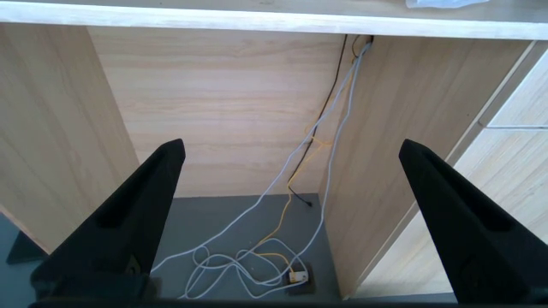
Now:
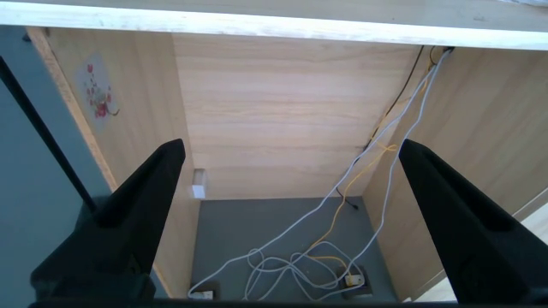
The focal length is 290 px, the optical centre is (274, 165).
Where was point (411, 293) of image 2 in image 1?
[351, 289]
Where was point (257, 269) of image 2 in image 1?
[200, 266]
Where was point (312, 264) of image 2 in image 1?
[257, 261]
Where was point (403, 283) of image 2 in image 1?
[345, 278]
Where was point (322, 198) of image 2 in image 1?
[277, 196]
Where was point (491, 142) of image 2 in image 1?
[397, 134]
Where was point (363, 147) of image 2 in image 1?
[308, 143]
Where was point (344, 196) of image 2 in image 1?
[296, 193]
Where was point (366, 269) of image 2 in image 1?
[312, 265]
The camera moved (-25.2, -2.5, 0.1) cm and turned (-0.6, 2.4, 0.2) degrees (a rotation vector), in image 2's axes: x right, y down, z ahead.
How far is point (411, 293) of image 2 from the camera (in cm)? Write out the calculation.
Same point in image 1: (351, 289)
Lens distortion: small
Corrected for the turn = (351, 289) rotated by (0.6, -2.4, -0.2) degrees = (338, 284)
Disparity in x = 338 - 411 = -73 px
Pixels from centre = 338 - 274 = 64 px
Depth = (focal length · move right - pixels from centre · move ahead) / disparity = (290 · (-25.2) - 64 · 0.1) / (-73) = (-7308 - 6.4) / (-73) = -7314.4 / (-73) = 100.2 cm
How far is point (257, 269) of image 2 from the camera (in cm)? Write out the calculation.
Same point in image 1: (200, 266)
Lens distortion: small
Corrected for the turn = (200, 266) rotated by (0.6, -2.4, -0.2) degrees = (188, 264)
Disparity in x = 188 - 257 = -69 px
Pixels from centre = 188 - 274 = -86 px
Depth = (focal length · move right - pixels from centre · move ahead) / disparity = (290 · (-25.2) - (-86) · 0.1) / (-69) = (-7308 - (-8.6)) / (-69) = -7299.4 / (-69) = 105.8 cm
